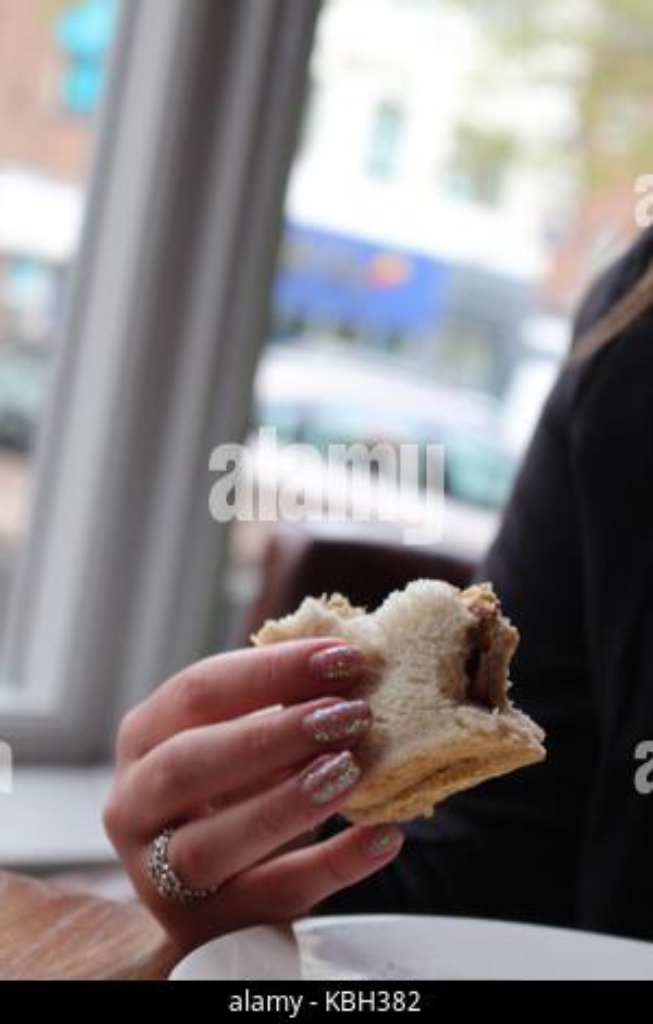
What is the distance between the silver ring at 168,874 and the bitten bread at 425,693, measured point to point in cm?
Answer:
The distance is about 12.0 centimeters.
how long is the thing, the silver ring at 168,874
Use cm.
Answer:
Looks like 2.2 centimeters.
Let me know the depth of the bitten bread. Use cm.
Answer:
It's roughly 63.2 centimeters from the lens.
